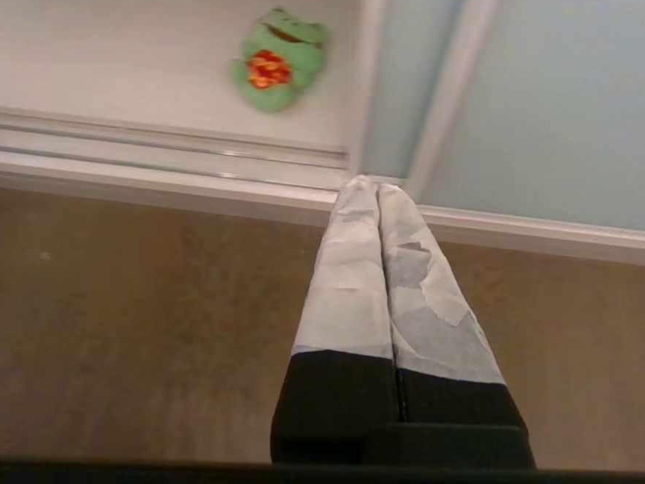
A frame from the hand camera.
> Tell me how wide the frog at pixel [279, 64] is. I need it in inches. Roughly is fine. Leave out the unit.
5
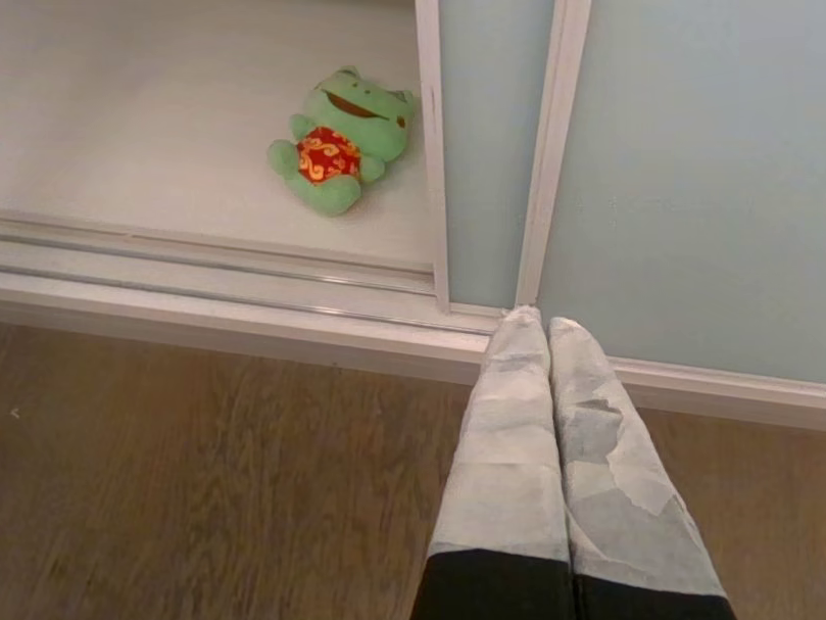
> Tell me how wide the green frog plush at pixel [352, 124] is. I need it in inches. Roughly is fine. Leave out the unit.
6
